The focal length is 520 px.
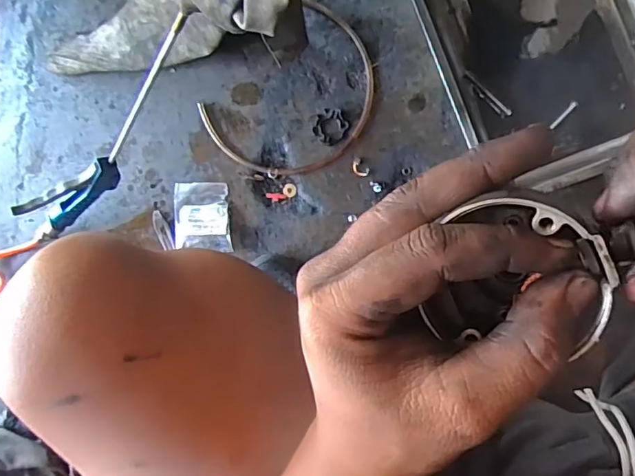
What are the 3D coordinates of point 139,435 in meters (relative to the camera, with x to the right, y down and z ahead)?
(-0.084, 0.093, 0.243)

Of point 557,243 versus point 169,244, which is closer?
point 557,243

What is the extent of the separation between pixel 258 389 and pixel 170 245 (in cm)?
43.1

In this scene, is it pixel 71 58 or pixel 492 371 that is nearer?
pixel 492 371

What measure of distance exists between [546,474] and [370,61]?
1.602 feet

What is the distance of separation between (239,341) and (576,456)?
23.2 cm

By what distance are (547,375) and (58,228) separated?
0.652m

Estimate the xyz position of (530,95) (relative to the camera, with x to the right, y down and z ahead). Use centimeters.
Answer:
(25.3, -17.0, 61.9)

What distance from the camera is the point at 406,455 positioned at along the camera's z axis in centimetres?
17.6

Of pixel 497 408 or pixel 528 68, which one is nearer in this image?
pixel 497 408

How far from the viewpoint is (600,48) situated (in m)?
0.601

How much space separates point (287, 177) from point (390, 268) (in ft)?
1.671

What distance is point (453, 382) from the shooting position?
0.165 meters

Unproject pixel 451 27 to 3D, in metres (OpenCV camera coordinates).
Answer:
(0.161, -0.253, 0.625)

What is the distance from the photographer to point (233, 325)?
0.274 meters

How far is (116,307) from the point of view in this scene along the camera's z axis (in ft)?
0.804

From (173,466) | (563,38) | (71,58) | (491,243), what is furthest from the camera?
(71,58)

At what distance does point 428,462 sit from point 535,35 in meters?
0.589

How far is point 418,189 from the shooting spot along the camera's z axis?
18.4 centimetres

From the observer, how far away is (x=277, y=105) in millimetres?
657

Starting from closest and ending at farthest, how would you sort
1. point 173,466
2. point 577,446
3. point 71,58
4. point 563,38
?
point 173,466, point 577,446, point 563,38, point 71,58

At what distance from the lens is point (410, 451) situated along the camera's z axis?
17.5 centimetres

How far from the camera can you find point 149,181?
68.4cm
